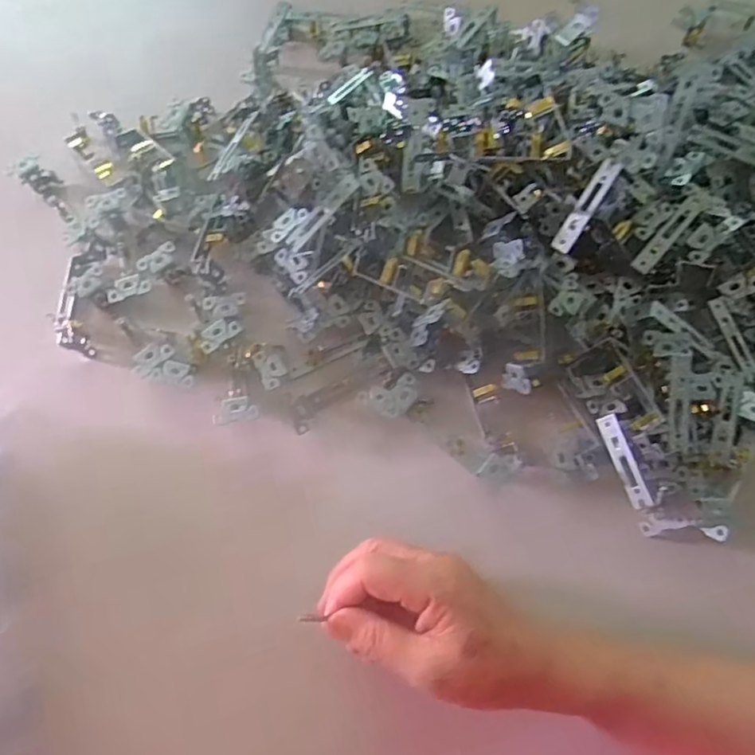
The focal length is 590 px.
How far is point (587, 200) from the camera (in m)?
0.411
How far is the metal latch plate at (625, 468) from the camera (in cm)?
41.6
